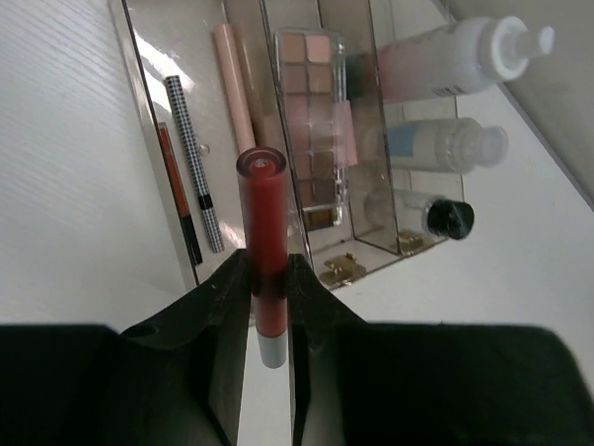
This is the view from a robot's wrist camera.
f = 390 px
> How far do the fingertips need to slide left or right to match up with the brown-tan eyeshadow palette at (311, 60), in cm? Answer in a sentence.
Measured left/right from the fingertips, the brown-tan eyeshadow palette at (311, 60) sits 2.5 cm right.
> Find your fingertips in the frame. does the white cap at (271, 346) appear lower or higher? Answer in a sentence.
The white cap at (271, 346) is lower in the frame.
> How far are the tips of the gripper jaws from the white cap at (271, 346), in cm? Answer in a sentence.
The distance separating the white cap at (271, 346) from the fingertips is 4.0 cm.
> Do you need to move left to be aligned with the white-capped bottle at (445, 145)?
No
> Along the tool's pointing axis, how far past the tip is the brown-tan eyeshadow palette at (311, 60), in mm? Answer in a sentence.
Projected onto the approach axis, the distance from the fingertips to the brown-tan eyeshadow palette at (311, 60) comes to 173 mm.
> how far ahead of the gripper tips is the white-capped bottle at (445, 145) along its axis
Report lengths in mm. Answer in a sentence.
In the pointing direction, the distance still to close between the jaws and the white-capped bottle at (445, 145) is 124 mm.
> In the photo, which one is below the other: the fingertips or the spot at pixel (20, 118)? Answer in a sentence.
In the photo, the fingertips are below the spot at pixel (20, 118).
